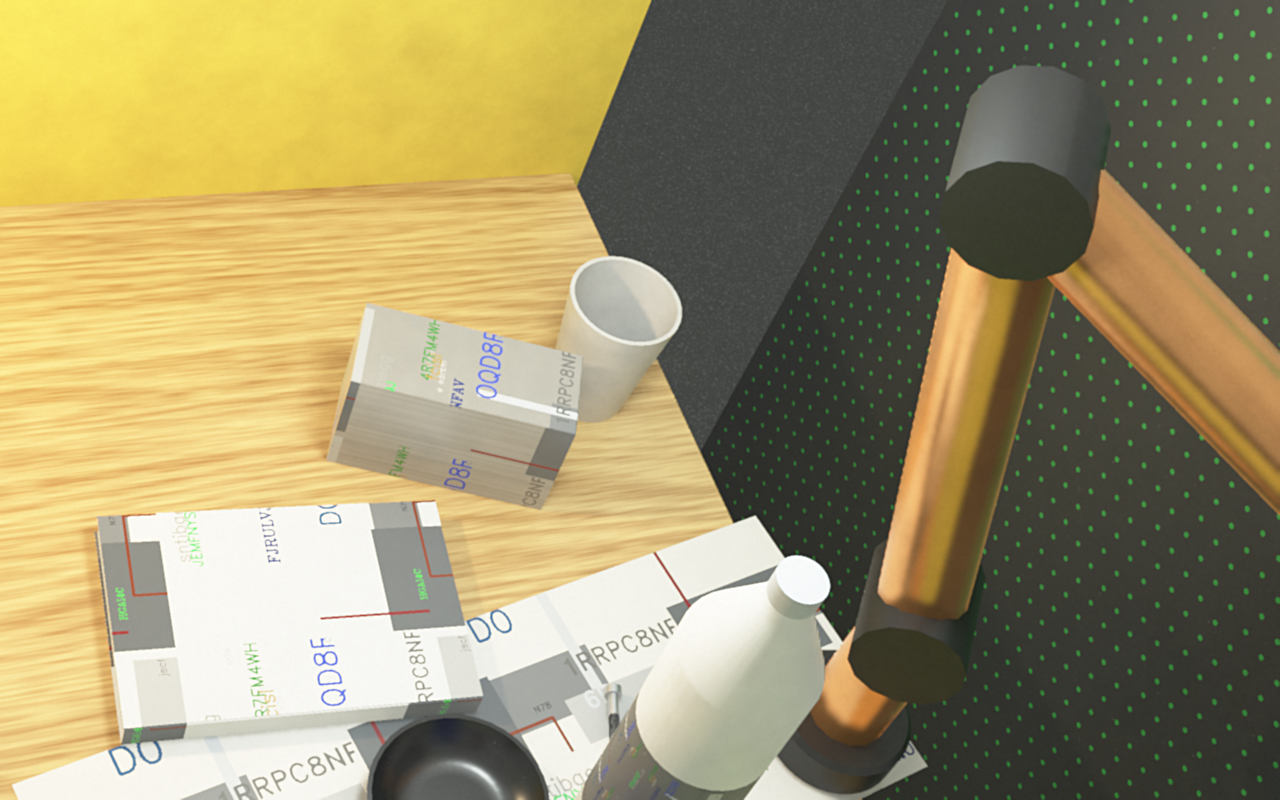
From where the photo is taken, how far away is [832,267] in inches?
73.31

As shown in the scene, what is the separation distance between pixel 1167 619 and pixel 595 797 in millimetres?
544

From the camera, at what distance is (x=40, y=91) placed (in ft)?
4.396

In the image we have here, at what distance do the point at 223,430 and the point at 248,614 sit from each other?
165 millimetres

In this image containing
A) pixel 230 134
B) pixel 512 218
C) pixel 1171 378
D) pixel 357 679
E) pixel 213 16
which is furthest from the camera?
pixel 512 218

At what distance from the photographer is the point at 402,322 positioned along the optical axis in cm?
134.0

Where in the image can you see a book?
(281,619)

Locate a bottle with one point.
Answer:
[721,694]

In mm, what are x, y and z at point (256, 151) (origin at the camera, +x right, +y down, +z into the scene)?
(-293, -190, 1467)

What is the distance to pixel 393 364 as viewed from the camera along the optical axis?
1314 millimetres

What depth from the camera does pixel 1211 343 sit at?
37.85 inches

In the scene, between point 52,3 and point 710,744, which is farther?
point 52,3

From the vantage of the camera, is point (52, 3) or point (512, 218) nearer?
point (52, 3)

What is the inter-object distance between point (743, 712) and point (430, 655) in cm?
29.3

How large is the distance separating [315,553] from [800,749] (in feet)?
1.154

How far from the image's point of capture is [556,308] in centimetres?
152.4

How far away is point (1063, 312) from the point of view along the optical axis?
5.138 feet

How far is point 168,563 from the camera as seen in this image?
1.249 m

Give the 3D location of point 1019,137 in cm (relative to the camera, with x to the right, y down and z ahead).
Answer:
(18.5, -12.8, 93.5)
